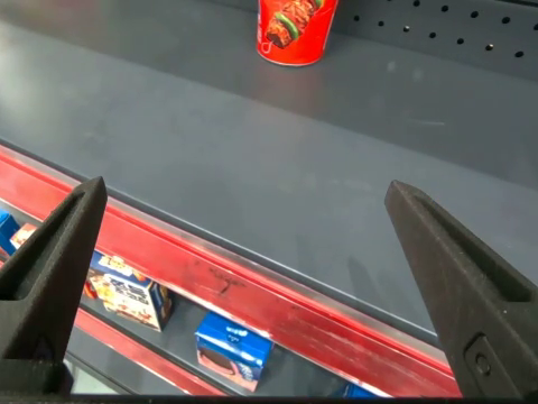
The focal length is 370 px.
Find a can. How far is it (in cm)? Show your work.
Position in the image: (295, 20)
Opposite edges: (257, 33), (328, 33)
Apparent span = 328 - 257 = 71 px
Real span ~ 6.4 cm
Depth = focal length * real span / apparent span = 370 * 6.4 / 71 = 33.4 cm
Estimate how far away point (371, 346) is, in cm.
19.9
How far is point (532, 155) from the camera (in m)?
0.279
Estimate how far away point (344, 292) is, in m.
0.209
